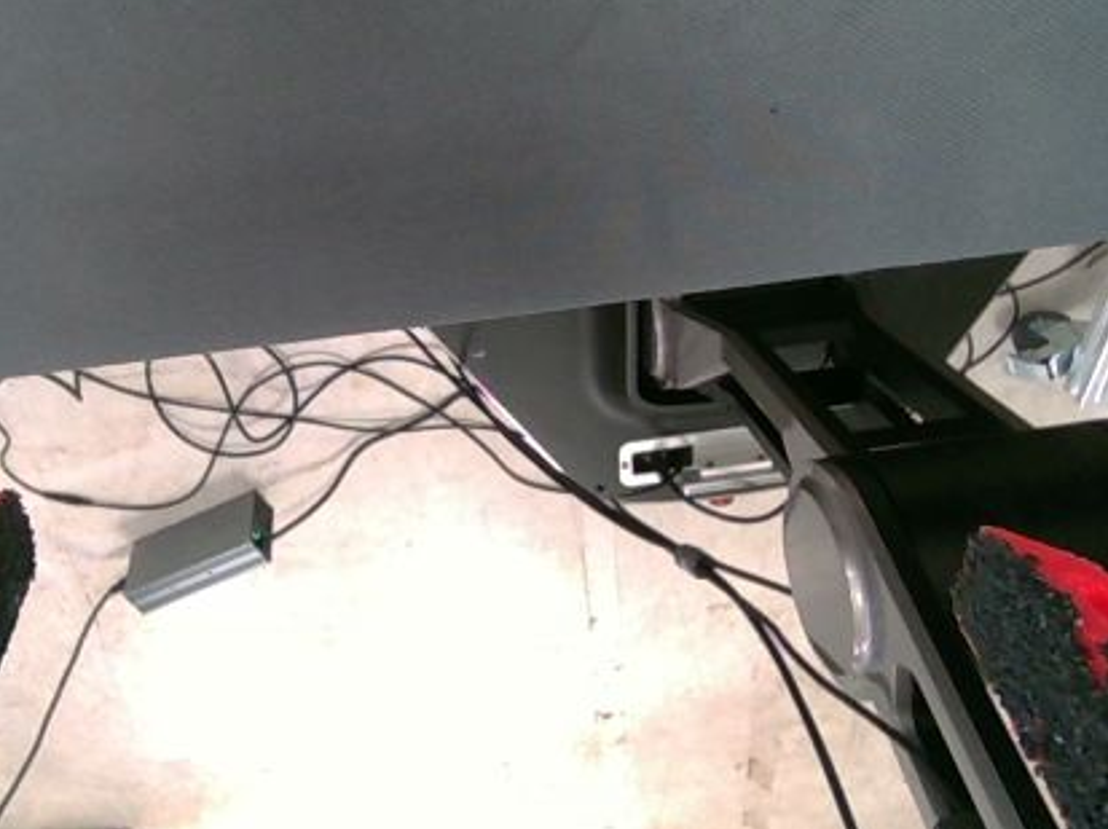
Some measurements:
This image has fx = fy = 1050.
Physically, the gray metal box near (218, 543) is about 22 centimetres in length.
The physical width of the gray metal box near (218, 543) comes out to 9 centimetres.
